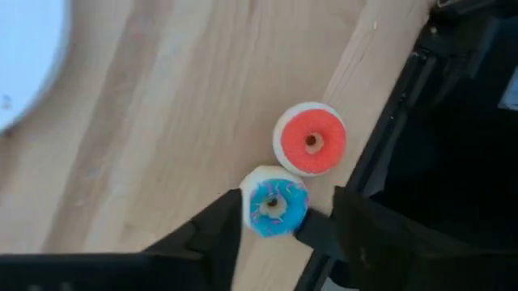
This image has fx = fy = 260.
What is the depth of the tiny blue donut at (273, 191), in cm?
18.0
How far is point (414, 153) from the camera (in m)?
0.191
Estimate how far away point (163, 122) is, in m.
0.181
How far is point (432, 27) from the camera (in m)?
0.174
